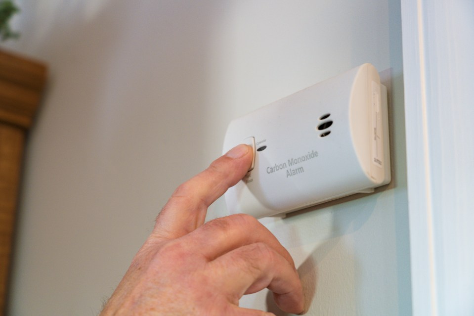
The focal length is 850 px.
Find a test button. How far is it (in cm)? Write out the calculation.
Location: (252, 144)
Endpoints: (249, 137), (253, 169)
Apparent size = √((253 - 249)² + (169 - 137)²) = 32 px
True size ≈ 2.1 cm
Distance from the camera = focal length × true size / apparent size = 850 × 2.1 / 32 = 55.8 cm
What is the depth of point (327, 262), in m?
0.53
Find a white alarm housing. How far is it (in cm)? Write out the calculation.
Location: (314, 145)
Endpoints: (226, 199), (386, 101)
Apparent size = √((386 - 226)² + (199 - 101)²) = 188 px
True size ≈ 11.3 cm
Distance from the camera = focal length × true size / apparent size = 850 × 11.3 / 188 = 51.1 cm
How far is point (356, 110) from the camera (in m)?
0.49
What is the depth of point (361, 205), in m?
0.52
